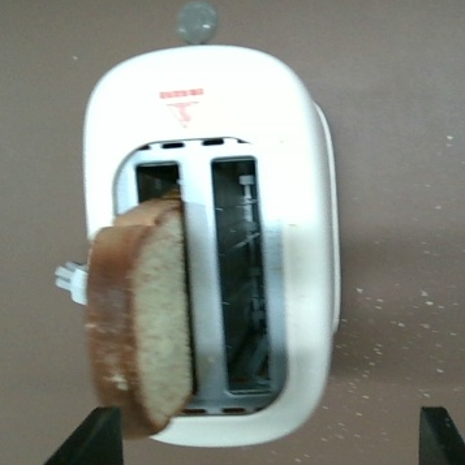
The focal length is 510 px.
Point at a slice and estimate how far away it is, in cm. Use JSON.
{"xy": [136, 309], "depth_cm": 20.7}
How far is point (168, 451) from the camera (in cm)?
45.5
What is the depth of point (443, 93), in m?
0.407
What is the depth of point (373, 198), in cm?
41.9
